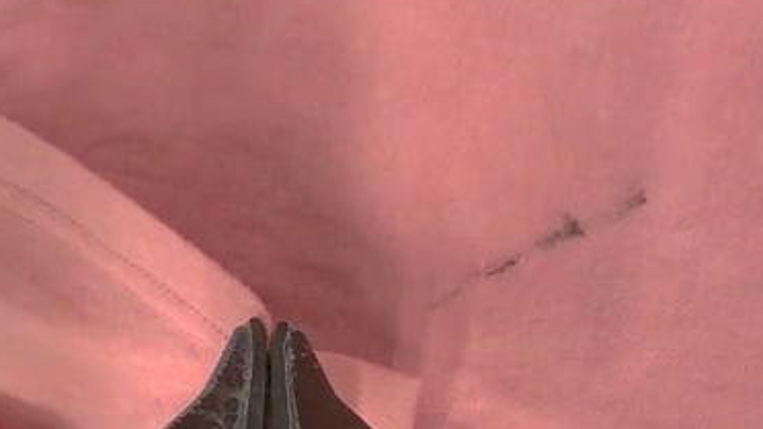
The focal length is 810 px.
Only counting the approach direction, the cloth at (505, 68) is forward of the fingertip plane by 5.5 cm.
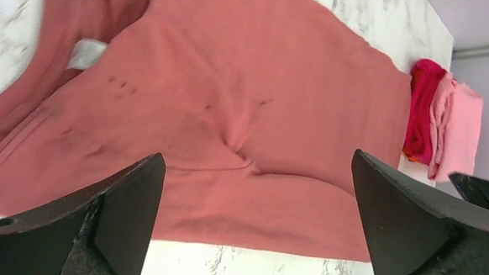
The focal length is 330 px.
Only counting the approach direction, the cloth at (226, 73) is forward of the fingertip plane by 19.8 cm.
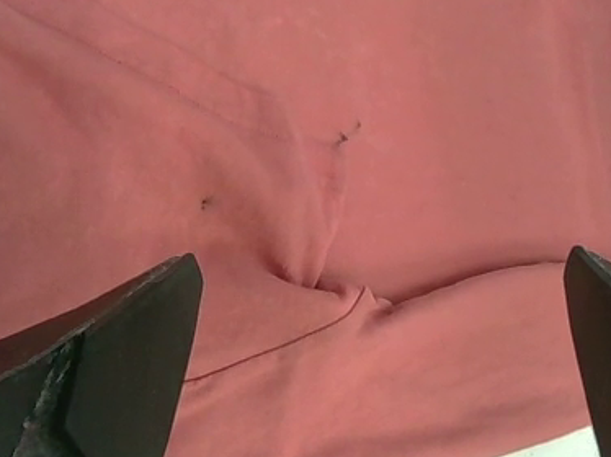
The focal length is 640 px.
Only counting the approach direction, the cloth at (169, 25) is forward of the fingertip plane by 14.7 cm.
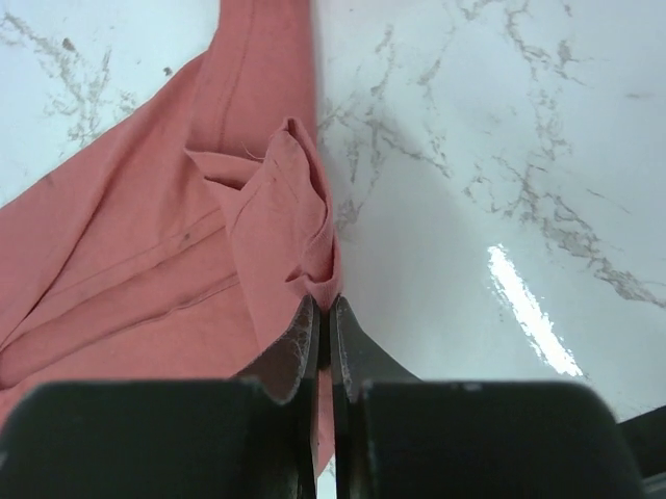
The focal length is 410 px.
Only counting the approach direction, the cloth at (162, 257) is forward of the fingertip plane by 8.7 cm.
